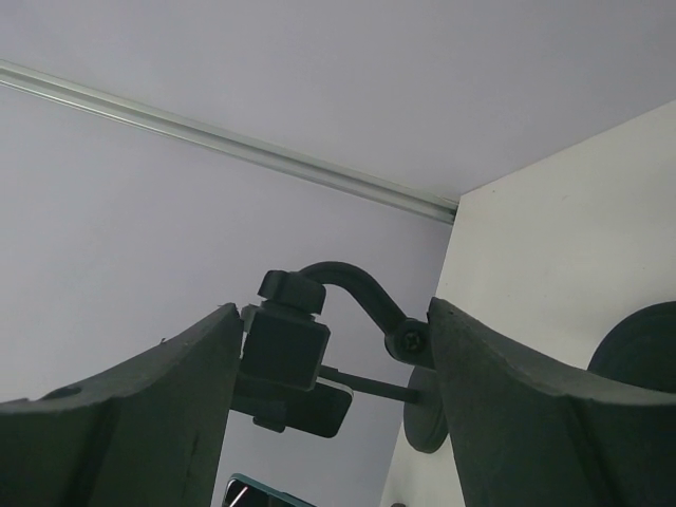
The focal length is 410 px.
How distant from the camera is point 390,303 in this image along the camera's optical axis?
0.569 feet

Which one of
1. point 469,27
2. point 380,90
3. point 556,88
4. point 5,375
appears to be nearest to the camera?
point 469,27

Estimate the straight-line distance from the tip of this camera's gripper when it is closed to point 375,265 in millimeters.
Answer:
489

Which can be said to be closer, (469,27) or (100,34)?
(469,27)

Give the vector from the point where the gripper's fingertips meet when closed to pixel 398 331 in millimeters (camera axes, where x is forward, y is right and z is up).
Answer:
(22, 26, -12)

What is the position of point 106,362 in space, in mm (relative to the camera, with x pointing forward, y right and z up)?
(581, -331, -148)

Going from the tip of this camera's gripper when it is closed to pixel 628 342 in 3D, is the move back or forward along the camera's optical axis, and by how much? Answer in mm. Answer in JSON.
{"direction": "forward", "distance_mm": 69}

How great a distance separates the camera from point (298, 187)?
24.56 inches

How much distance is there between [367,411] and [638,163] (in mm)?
487

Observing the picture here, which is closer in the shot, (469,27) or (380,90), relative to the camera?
(469,27)

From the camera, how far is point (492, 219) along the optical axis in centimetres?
46.2

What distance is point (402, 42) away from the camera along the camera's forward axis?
284 millimetres

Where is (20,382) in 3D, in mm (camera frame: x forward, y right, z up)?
(566, -442, -172)

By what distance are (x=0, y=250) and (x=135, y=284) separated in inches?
7.36

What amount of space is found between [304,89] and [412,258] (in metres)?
0.329

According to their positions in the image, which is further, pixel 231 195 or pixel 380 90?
pixel 231 195

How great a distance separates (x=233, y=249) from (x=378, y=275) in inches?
8.71

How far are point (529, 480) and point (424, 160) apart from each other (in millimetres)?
447

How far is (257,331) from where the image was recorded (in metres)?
0.134

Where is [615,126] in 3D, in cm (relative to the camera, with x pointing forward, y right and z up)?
(30.4, 20.6, 9.9)

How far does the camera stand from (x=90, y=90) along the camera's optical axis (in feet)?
1.899

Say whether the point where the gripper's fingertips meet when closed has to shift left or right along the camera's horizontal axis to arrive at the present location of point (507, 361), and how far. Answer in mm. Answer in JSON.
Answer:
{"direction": "right", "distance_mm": 37}

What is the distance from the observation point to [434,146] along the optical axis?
1.442 ft

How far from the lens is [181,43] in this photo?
38.1 centimetres

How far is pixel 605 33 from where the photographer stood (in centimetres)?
22.4

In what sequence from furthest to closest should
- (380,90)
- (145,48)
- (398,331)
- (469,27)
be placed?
(145,48)
(380,90)
(469,27)
(398,331)

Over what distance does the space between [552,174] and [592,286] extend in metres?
0.128
